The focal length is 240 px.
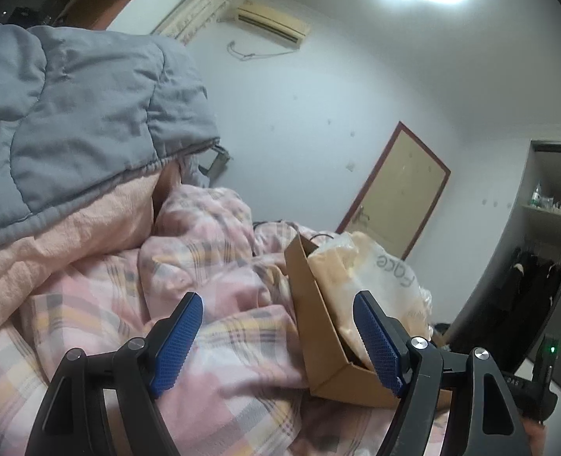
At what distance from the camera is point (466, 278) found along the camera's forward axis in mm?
1492

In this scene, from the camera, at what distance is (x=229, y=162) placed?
2.024 metres

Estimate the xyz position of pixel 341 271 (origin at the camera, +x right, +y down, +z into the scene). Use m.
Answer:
(0.053, 0.038, 0.203)

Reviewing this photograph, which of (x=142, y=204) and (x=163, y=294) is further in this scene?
(x=142, y=204)

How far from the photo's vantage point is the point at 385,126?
6.815ft

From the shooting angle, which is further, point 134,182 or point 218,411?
point 134,182

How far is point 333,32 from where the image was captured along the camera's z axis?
1.827 m

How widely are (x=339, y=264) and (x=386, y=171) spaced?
2261 mm

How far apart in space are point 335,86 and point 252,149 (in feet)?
3.317

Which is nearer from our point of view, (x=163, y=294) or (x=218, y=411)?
(x=218, y=411)

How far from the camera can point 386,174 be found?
85.26 inches

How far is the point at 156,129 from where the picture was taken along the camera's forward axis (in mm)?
208

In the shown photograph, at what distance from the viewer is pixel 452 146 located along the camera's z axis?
2.175 meters

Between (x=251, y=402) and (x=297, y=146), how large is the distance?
83.98 inches

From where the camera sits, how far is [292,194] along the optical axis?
213.9cm

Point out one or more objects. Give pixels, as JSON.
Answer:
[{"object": "duvet", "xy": [212, 276]}, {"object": "open wardrobe", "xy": [549, 217]}]

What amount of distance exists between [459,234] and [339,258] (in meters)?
2.262

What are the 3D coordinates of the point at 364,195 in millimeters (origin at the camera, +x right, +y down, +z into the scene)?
(802, -310, 2189)
